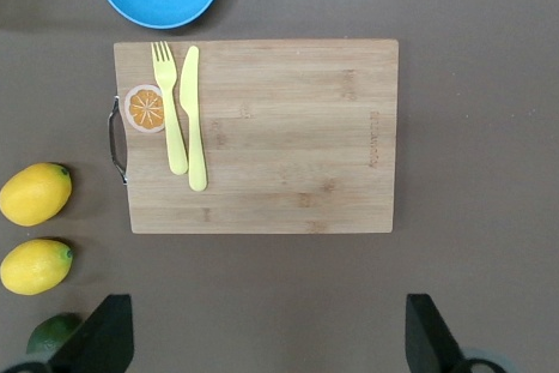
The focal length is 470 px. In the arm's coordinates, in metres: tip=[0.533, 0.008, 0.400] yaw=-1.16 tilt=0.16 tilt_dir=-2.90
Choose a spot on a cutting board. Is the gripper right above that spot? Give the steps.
Cutting board: pixel (299, 112)
Where the gripper would land: (299, 99)
Error right in the picture ≈ 0.001 m
Error up in the picture ≈ -0.016 m
Picture right, in the arm's axes = (cos(yaw), sin(yaw)) = (cos(-1.16), sin(-1.16)) = (0.399, -0.917)
Picture up, in the arm's axes = (-sin(yaw), cos(yaw)) = (0.917, 0.399)
Move = error right * picture right + error up * picture up = 0.001 * (0.399, -0.917) + (-0.016) * (0.917, 0.399) = (-0.014, -0.007) m
Target = tip + move = (0.533, 0.008) + (-0.014, -0.007) = (0.519, 0.001) m
Distance to move = sqrt((-0.014)^2 + (-0.007)^2) = 0.016 m
Lined up (within 0.02 m)? 0.016 < 0.02, so yes
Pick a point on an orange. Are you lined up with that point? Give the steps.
Orange: pixel (145, 118)
Where the gripper would land: (299, 99)
Error right in the picture ≈ -0.183 m
Error up in the picture ≈ -0.019 m
Picture right, in the arm's axes = (cos(yaw), sin(yaw)) = (cos(-1.16), sin(-1.16)) = (0.399, -0.917)
Picture up, in the arm's axes = (-sin(yaw), cos(yaw)) = (0.917, 0.399)
Move = error right * picture right + error up * picture up = -0.183 * (0.399, -0.917) + (-0.019) * (0.917, 0.399) = (-0.090, 0.160) m
Target = tip + move = (0.533, 0.008) + (-0.090, 0.160) = (0.443, 0.168) m
Distance to move = sqrt((-0.090)^2 + 0.160^2) = 0.184 m
Lined up (within 0.02 m)? 0.184 >= 0.02, so no
